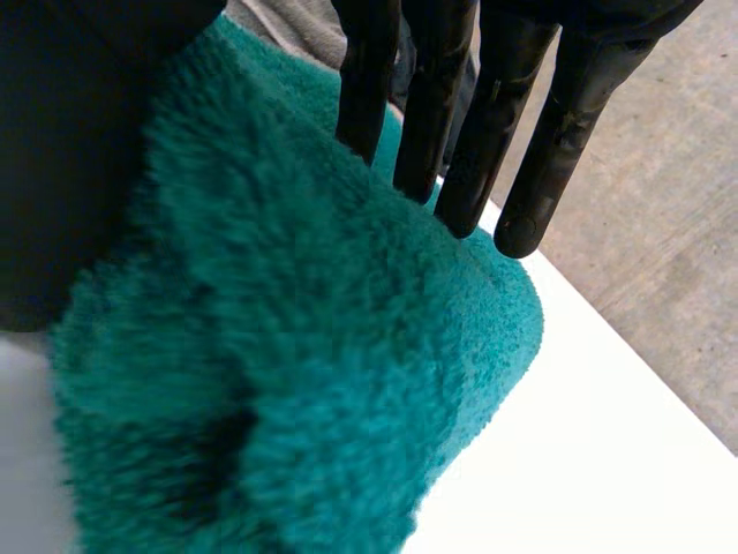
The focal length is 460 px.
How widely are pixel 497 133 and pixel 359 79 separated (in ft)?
0.143

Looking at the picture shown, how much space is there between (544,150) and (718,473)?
414mm

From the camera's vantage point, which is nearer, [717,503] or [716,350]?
[717,503]

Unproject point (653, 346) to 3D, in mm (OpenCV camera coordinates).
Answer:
(363, 93, 567)

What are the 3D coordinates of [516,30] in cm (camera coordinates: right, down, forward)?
(3.6, -5.7, 10.7)

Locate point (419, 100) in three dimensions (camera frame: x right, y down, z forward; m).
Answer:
(0.016, -0.050, 0.132)

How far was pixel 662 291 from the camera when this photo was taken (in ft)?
1.859

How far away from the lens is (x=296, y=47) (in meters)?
0.438

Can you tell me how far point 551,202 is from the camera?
0.128 metres

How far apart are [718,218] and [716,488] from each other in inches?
13.43

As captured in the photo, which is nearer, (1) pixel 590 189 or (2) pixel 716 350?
(2) pixel 716 350

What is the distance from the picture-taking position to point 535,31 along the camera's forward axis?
0.105m

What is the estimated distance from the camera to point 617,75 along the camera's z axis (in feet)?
0.337

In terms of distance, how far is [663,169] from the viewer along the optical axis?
1.898 ft

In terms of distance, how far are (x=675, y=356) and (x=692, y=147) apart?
26.0 cm

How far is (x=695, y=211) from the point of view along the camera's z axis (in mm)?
553

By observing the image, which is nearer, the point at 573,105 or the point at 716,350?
the point at 573,105

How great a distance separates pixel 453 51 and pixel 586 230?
1.912 feet

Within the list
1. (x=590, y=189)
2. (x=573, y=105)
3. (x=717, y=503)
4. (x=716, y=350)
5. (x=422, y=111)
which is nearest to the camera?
(x=573, y=105)

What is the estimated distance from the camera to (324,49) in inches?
17.40

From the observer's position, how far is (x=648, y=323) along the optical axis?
1.880 feet

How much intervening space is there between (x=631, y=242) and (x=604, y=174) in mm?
102

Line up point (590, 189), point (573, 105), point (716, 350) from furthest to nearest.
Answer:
point (590, 189), point (716, 350), point (573, 105)
